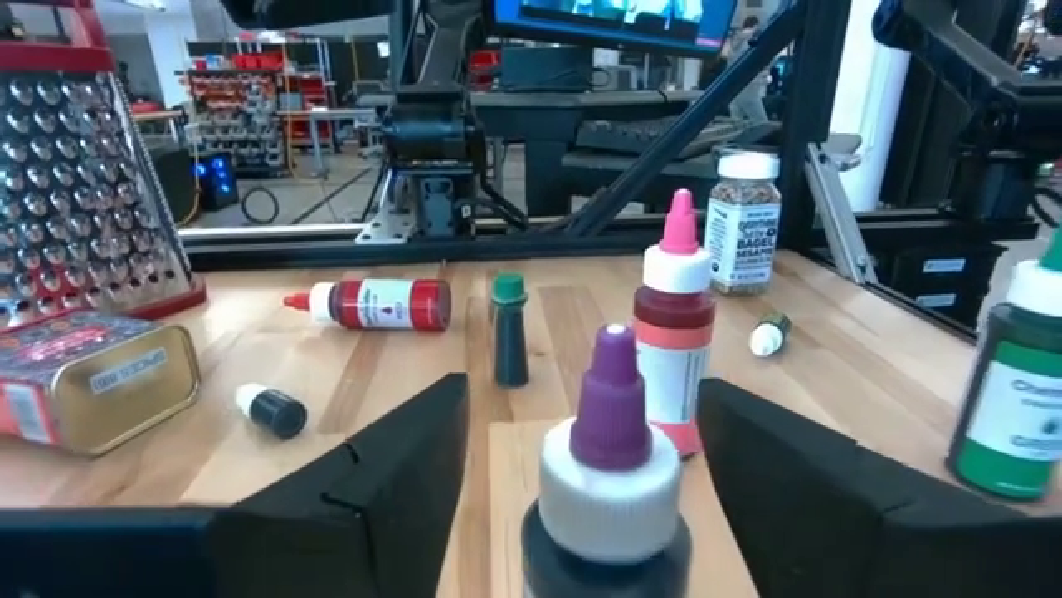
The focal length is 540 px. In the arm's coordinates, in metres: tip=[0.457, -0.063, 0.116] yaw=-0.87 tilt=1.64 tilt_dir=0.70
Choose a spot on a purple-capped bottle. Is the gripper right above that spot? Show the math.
Purple-capped bottle: at (603, 534)
Spot straight below the gripper: (584, 424)
Gap right in the picture: about 0.002 m
Gap up in the picture: about -0.021 m
Picture right, in the arm's axes = (cos(yaw), sin(yaw)) = (cos(-0.87), sin(-0.87)) = (0.645, -0.764)
Picture up, in the arm's axes = (-sin(yaw), cos(yaw)) = (0.764, 0.645)
Move = gap right * picture right + gap up * picture up = 0.002 * (0.645, -0.764) + (-0.021) * (0.764, 0.645) = (-0.015, -0.015) m
New position = tip + move = (0.457, -0.063) + (-0.015, -0.015) = (0.442, -0.078) m
Length of the move = sqrt((-0.015)^2 + (-0.015)^2) = 0.021 m
Lined up (within 0.02 m)? 0.021 >= 0.02, so no
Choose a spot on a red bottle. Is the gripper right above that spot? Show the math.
Red bottle: at (672, 298)
Spot straight below the gripper: (584, 424)
Gap right in the picture: about 0.046 m
Gap up in the picture: about 0.112 m
Picture right, in the arm's axes = (cos(yaw), sin(yaw)) = (cos(-0.87), sin(-0.87)) = (0.645, -0.764)
Picture up, in the arm's axes = (-sin(yaw), cos(yaw)) = (0.764, 0.645)
Move = gap right * picture right + gap up * picture up = 0.046 * (0.645, -0.764) + 0.112 * (0.764, 0.645) = (0.115, 0.037) m
New position = tip + move = (0.457, -0.063) + (0.115, 0.037) = (0.572, -0.026) m
Length of the move = sqrt(0.115^2 + 0.037^2) = 0.121 m
Lined up (within 0.02 m)? 0.121 >= 0.02, so no
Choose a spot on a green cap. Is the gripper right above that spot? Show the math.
Green cap: at (510, 293)
Spot straight below the gripper: (584, 424)
Gap right in the picture: about -0.025 m
Gap up in the picture: about 0.182 m
Picture right, in the arm's axes = (cos(yaw), sin(yaw)) = (cos(-0.87), sin(-0.87)) = (0.645, -0.764)
Picture up, in the arm's axes = (-sin(yaw), cos(yaw)) = (0.764, 0.645)
Move = gap right * picture right + gap up * picture up = -0.025 * (0.645, -0.764) + 0.182 * (0.764, 0.645) = (0.123, 0.136) m
New position = tip + move = (0.457, -0.063) + (0.123, 0.136) = (0.580, 0.073) m
Length of the move = sqrt(0.123^2 + 0.136^2) = 0.183 m
Lined up (within 0.02 m)? 0.183 >= 0.02, so no
